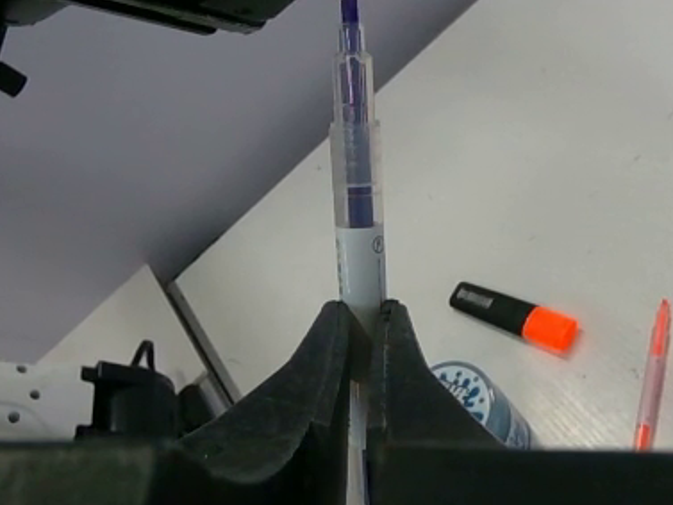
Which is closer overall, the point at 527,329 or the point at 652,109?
the point at 527,329

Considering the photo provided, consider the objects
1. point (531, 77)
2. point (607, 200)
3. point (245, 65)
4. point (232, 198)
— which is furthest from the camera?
point (232, 198)

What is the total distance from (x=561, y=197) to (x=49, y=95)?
47.3cm

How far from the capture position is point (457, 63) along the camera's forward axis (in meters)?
0.726

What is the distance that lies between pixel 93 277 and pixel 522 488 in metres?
0.796

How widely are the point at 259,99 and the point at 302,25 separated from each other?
91 mm

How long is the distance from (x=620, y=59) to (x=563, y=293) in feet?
0.796

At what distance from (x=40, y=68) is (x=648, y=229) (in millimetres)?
543

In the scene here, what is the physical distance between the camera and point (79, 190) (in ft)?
2.373

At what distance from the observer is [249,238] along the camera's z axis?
0.748 metres

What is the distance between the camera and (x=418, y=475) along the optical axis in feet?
0.108

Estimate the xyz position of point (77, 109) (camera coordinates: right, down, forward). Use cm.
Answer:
(-24.6, -13.6, 68.3)

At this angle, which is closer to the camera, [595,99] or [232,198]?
[595,99]

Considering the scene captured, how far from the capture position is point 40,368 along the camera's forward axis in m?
0.477

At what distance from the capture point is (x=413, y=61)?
76.8cm

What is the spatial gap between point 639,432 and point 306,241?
1.208ft

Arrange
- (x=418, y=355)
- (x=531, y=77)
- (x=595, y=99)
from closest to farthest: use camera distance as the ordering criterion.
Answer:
(x=418, y=355) < (x=595, y=99) < (x=531, y=77)

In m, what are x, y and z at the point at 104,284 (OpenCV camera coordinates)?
(-0.253, 0.035, 0.790)

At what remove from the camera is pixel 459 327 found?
0.551m

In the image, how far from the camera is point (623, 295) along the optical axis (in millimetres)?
491

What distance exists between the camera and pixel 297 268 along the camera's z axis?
683 mm

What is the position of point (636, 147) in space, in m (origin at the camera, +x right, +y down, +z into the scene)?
(0.246, -0.086, 0.554)

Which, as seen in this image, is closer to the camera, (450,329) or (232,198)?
(450,329)
